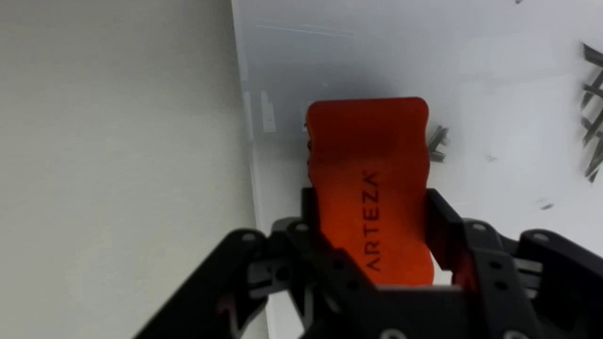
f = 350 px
Input: depth of the point at (198, 173)
A rough figure will do.
Output: 20 cm.
Input: Estimate the real-world distance between the whiteboard at (485, 52) and the orange eraser at (370, 141). A rough figure will do.
Output: 9 cm.
Input: what depth is the orange eraser at (370, 141) at
A rough figure will do.
Output: 15 cm.
Input: The whiteboard at (485, 52) is how far from the camera? A rough figure will do.
Output: 19 cm.
Input: Are the camera and the point at (187, 251) more than 40 cm apart? Return a boolean.
Output: False
Input: Which is at less depth: the point at (412, 251) or the point at (427, 76)?
Output: The point at (412, 251).
Input: Judging by depth only, is the grey wall at (118, 164) nearer to the viewer than the point at (386, 214)? Return a boolean.
Output: False
Input: The point at (465, 260) nearer to the lens than the point at (438, 234)? Return a boolean.
Output: True
